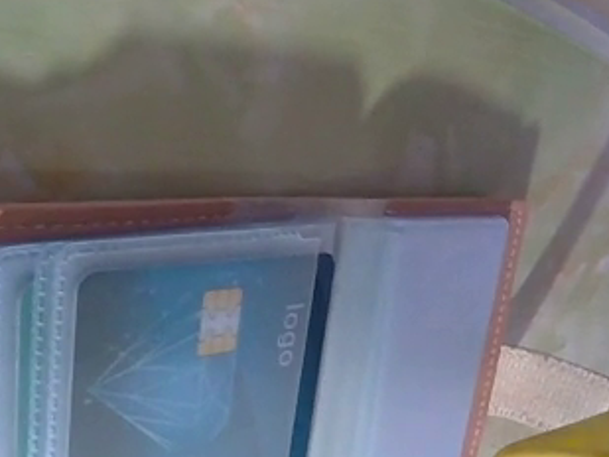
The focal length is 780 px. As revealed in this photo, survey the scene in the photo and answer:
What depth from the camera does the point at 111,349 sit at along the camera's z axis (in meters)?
0.11

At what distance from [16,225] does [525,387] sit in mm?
165

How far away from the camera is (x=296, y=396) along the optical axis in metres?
0.14

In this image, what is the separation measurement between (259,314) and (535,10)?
0.371 feet

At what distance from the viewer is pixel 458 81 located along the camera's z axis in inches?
7.18

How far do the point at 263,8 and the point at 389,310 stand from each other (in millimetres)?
65

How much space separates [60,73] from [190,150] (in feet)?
0.09

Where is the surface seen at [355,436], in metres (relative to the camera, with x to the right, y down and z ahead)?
(0.011, 0.044, 0.162)

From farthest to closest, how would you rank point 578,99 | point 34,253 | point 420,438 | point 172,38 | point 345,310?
point 578,99 → point 420,438 → point 345,310 → point 172,38 → point 34,253

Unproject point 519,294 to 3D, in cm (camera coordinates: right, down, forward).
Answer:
(6.2, 2.0, 23.0)

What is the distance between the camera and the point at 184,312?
0.12 m

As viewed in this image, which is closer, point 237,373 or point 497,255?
point 237,373

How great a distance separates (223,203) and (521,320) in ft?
0.43

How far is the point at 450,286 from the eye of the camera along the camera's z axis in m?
0.18

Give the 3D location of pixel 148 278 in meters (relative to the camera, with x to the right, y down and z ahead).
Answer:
(-0.023, 0.008, 0.114)

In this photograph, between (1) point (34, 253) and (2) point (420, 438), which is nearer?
(1) point (34, 253)

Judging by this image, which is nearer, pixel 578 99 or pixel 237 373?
pixel 237 373

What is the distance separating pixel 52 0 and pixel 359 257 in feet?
0.24

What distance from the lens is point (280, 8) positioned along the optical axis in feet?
0.45

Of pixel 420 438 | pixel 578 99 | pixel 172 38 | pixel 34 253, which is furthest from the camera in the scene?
pixel 578 99

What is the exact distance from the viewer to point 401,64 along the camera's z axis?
0.17 meters

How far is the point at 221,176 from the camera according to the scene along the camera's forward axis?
135 mm

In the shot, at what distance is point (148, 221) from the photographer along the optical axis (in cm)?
11.8
